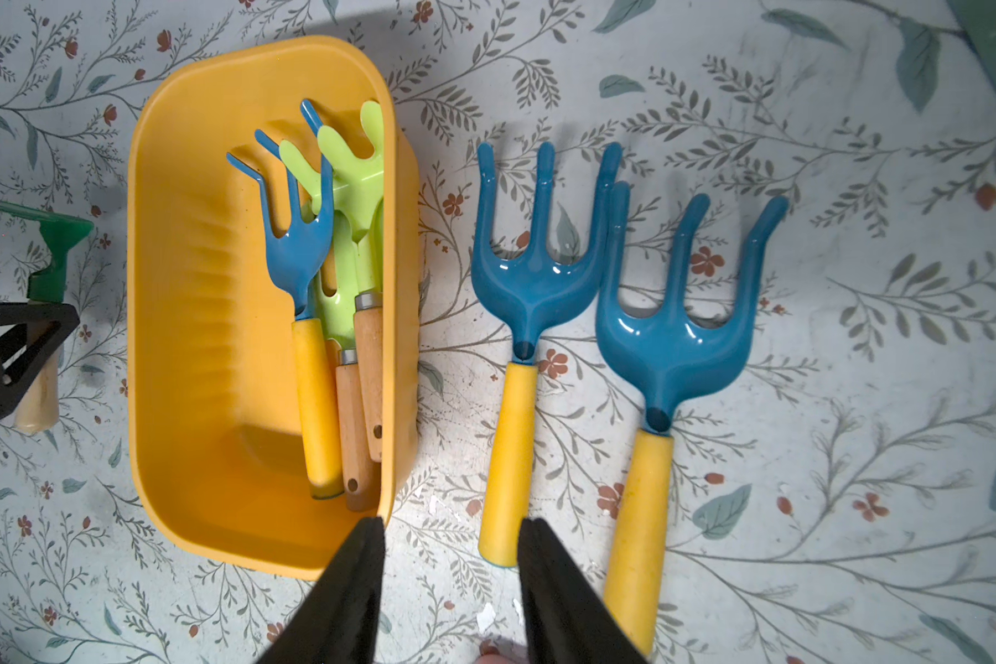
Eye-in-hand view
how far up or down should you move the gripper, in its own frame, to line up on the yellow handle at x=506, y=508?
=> 85 millimeters down.
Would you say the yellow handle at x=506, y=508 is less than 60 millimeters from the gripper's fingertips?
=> No.
